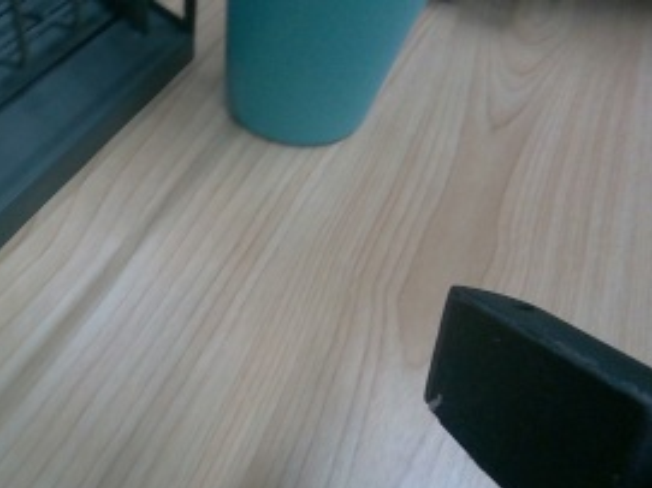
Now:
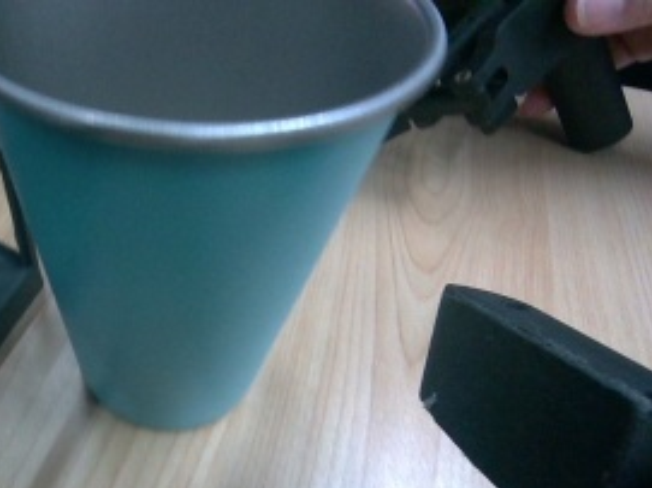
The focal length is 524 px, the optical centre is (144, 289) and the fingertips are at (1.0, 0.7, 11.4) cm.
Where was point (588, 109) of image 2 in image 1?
out of view
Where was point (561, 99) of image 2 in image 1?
out of view
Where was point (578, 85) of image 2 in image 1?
out of view
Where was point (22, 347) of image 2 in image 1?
[181, 89]
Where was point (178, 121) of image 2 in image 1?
out of view
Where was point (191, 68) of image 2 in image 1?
out of view
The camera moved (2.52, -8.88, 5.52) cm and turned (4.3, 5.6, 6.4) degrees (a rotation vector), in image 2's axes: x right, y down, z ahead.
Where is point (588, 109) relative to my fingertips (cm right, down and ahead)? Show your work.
In image 1: out of view, so can't triangulate
Depth by eye ≈ 22.8 cm
Right of the camera ≈ 19.5 cm
Down from the camera ≈ -7.9 cm
From the fingertips = (right, down, depth) − fingertips = (19.5, -7.9, 22.8) − (1.0, 0.7, 11.4) = (18.5, -8.6, 11.4) cm
Between the fingers? no
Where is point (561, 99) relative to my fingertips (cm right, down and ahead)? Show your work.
In image 1: out of view, so can't triangulate
Depth by eye ≈ 23.1 cm
Right of the camera ≈ 18.6 cm
Down from the camera ≈ -8.5 cm
From the fingertips = (right, down, depth) − fingertips = (18.6, -8.5, 23.1) − (1.0, 0.7, 11.4) = (17.6, -9.2, 11.7) cm
Between the fingers? no
